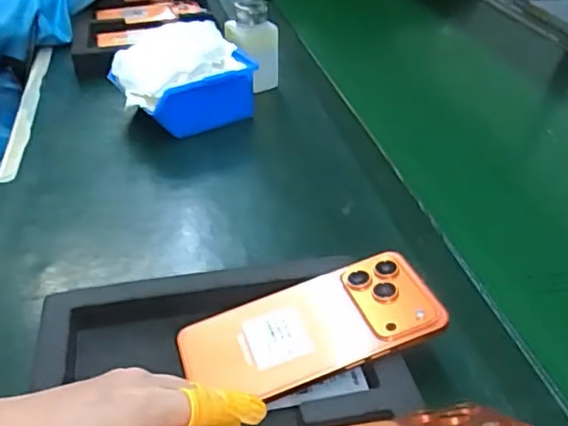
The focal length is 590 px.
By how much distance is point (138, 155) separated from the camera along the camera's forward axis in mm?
626

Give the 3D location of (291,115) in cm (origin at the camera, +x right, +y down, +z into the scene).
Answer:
(0.9, -11.5, 70.0)

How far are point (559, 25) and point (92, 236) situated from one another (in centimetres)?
90.9

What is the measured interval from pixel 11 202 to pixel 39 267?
100 mm

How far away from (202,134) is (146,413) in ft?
1.397

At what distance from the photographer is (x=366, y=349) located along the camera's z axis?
35.8 centimetres

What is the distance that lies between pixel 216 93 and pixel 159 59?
8.1cm

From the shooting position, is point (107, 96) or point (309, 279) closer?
point (309, 279)

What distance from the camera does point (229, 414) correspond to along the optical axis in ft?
0.972

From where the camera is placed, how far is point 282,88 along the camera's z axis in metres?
0.755

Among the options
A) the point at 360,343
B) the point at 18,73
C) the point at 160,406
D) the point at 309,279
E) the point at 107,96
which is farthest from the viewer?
the point at 18,73

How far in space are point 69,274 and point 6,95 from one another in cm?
59.5

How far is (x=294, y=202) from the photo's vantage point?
21.85 inches

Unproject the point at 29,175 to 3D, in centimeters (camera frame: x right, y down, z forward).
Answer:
(-25.5, -3.7, 59.0)

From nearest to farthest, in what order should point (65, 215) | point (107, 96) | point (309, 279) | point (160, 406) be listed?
point (160, 406)
point (309, 279)
point (65, 215)
point (107, 96)

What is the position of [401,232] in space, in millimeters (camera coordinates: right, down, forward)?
(105, 17, 533)

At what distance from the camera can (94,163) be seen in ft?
2.011

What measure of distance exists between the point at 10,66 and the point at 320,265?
756mm

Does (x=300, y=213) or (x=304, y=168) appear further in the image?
(x=304, y=168)

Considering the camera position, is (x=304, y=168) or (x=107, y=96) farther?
(x=107, y=96)

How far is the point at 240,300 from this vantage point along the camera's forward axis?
0.411 meters

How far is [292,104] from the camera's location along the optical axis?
2.374 feet

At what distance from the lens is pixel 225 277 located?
423 millimetres
